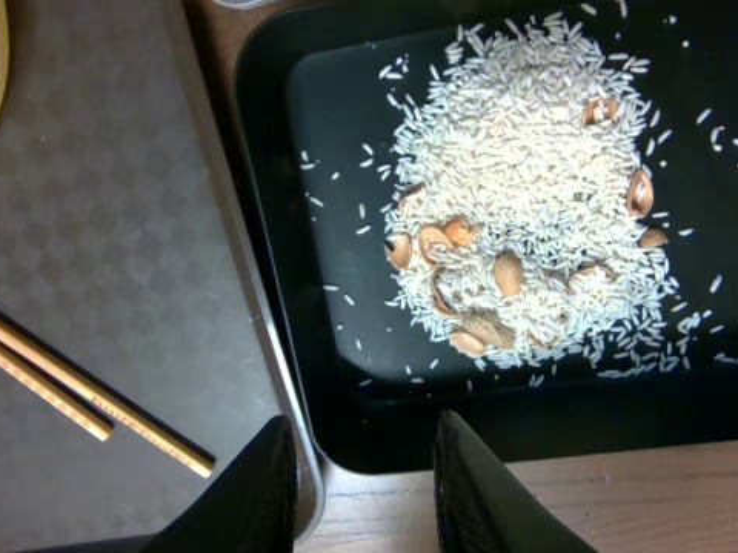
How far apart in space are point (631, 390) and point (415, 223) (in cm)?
13.2

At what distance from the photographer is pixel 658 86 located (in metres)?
0.201

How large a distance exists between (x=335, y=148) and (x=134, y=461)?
0.672 ft

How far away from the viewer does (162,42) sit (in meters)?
0.203

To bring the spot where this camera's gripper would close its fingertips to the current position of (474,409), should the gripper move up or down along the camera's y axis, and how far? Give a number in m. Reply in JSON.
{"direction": "down", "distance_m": 0.031}

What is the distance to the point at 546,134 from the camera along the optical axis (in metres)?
0.202

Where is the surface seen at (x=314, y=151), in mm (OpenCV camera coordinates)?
(-24, -54, 216)

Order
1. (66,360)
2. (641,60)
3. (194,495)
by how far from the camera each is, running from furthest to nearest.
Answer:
1. (194,495)
2. (66,360)
3. (641,60)

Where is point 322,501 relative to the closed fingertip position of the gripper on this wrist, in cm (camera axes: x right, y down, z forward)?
(-2.2, 8.4, 16.6)

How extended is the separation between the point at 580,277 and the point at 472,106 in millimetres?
89

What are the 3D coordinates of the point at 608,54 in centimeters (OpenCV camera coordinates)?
(9.4, -8.8, 19.8)

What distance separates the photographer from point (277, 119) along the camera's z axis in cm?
20.4

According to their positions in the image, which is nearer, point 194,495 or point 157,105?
point 157,105

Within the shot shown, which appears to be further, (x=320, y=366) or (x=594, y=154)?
(x=320, y=366)

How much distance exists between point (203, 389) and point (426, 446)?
0.383 feet

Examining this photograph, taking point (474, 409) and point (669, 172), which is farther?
point (474, 409)

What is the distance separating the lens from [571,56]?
0.198 meters

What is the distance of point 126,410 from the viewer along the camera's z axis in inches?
10.24

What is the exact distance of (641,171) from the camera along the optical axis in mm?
211

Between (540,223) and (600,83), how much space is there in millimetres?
60

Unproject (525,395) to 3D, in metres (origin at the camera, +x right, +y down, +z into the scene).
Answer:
(0.076, 0.058, 0.246)

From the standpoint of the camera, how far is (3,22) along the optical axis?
0.650ft

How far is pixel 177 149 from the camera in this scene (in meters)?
0.217

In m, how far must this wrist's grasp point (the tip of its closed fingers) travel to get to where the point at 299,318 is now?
0.126

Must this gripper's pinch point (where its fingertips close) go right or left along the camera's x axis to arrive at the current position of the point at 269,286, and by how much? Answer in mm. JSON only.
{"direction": "left", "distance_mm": 44}

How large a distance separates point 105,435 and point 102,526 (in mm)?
69

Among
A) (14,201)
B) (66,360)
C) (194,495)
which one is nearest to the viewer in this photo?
(14,201)
